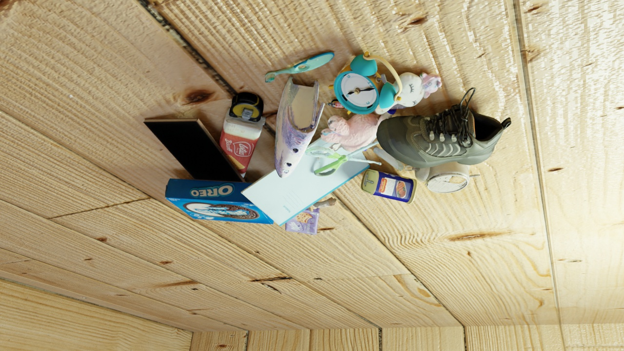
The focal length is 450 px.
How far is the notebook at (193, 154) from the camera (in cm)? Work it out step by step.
Opposite edges: (144, 120), (244, 181)
Physical size: about 25.3 cm
Size in pixels = sqrt((244 - 144)^2 + (181 - 120)^2) = 117 px
Depth = focal length * physical size / size in pixels = 450 * 25.3 / 117 = 97.3 cm
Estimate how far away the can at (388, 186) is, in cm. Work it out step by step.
Opposite edges: (362, 180), (415, 192)
Physical size: about 12.2 cm
Size in pixels = sqrt((415 - 362)^2 + (192 - 180)^2) = 54 px
Depth = focal length * physical size / size in pixels = 450 * 12.2 / 54 = 101.7 cm
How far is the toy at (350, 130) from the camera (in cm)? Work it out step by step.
Opposite edges: (320, 134), (376, 132)
Physical size: about 10.8 cm
Size in pixels = sqrt((376 - 320)^2 + (134 - 132)^2) = 56 px
Depth = focal length * physical size / size in pixels = 450 * 10.8 / 56 = 86.8 cm
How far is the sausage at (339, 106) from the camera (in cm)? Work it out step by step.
Opposite edges: (330, 102), (406, 107)
Physical size: about 14.1 cm
Size in pixels = sqrt((406 - 330)^2 + (107 - 102)^2) = 76 px
Depth = focal length * physical size / size in pixels = 450 * 14.1 / 76 = 83.5 cm
